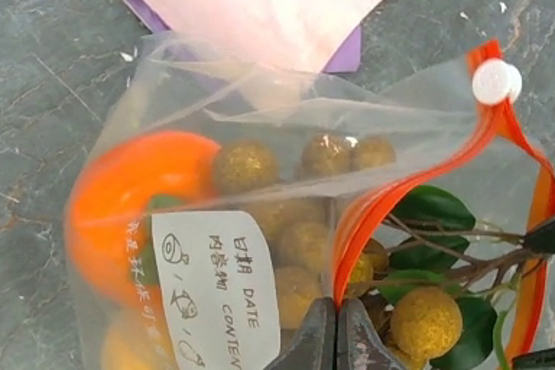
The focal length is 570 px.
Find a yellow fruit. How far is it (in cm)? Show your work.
Pixel: (425, 317)
Endpoints: (402, 348), (452, 297)
Size in the image = √((452 − 402)² + (348 − 297)²) = 71 px
Real size ≈ 2.8 cm
Distance from the camera = focal length × real size ÷ size in the image = 570 × 2.8 ÷ 71 = 22.5 cm
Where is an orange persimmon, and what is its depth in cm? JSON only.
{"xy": [149, 165], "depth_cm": 24.2}
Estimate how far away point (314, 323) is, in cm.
12.4
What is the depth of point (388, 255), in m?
0.227
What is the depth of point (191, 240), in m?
0.195
